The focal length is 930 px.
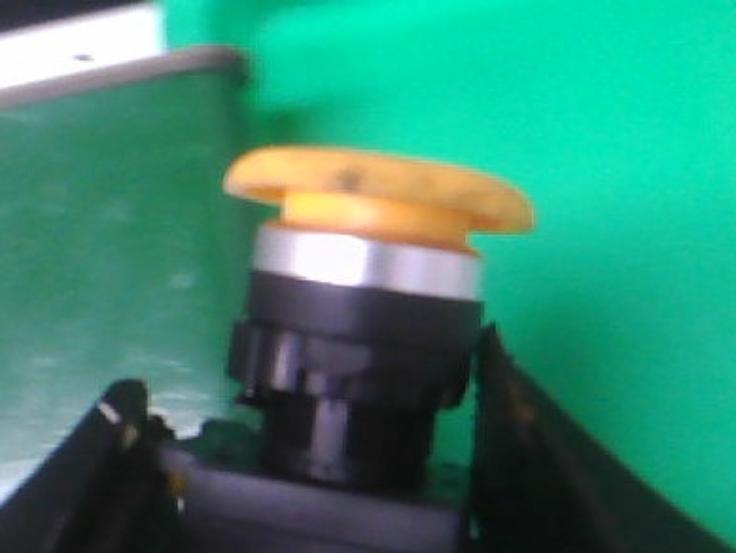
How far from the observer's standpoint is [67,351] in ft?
0.611

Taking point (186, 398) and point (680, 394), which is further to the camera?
point (680, 394)

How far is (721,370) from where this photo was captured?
0.255m

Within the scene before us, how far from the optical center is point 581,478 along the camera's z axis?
8.7 cm

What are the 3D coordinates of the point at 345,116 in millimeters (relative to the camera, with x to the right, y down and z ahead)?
(-6, -46, 268)

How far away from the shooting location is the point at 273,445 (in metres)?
0.103

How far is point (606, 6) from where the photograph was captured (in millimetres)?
273

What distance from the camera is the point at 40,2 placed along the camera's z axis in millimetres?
265

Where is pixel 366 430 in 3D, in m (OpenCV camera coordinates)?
(0.000, 0.016, 0.101)

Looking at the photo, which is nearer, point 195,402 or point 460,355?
point 460,355

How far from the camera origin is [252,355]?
10.7cm

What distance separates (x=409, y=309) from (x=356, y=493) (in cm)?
2.0

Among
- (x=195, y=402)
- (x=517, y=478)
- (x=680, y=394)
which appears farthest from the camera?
(x=680, y=394)

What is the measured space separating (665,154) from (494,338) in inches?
6.54

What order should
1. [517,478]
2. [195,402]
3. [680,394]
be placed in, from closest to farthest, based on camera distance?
[517,478], [195,402], [680,394]

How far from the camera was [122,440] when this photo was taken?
0.095 meters

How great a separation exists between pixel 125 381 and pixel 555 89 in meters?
0.190

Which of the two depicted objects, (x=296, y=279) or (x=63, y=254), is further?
(x=63, y=254)

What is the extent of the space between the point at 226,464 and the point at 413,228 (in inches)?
1.39

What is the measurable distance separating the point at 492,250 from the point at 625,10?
8.2 cm

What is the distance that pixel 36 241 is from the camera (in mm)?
190

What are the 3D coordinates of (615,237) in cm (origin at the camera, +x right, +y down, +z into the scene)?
(6.8, -1.1, 26.2)

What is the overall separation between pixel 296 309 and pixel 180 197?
95 mm
